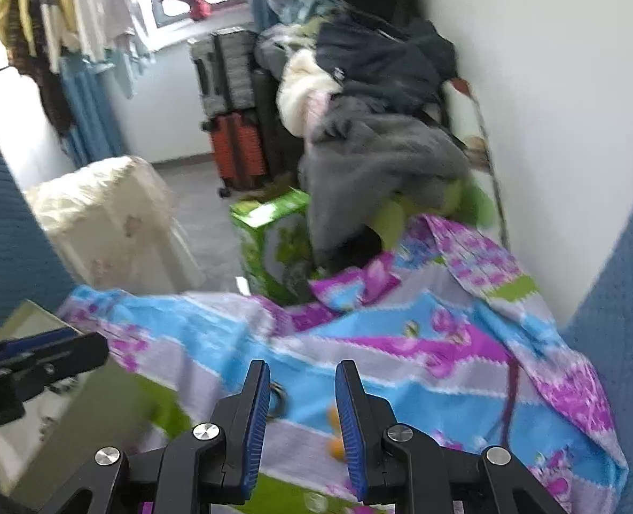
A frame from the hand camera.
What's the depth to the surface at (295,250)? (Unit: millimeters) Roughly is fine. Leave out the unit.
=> 833
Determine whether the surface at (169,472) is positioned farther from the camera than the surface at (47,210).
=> no
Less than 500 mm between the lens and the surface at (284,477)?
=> yes
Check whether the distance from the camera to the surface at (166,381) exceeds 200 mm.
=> yes
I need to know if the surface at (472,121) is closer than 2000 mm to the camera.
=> yes
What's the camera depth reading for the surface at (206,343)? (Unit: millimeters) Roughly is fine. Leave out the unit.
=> 379
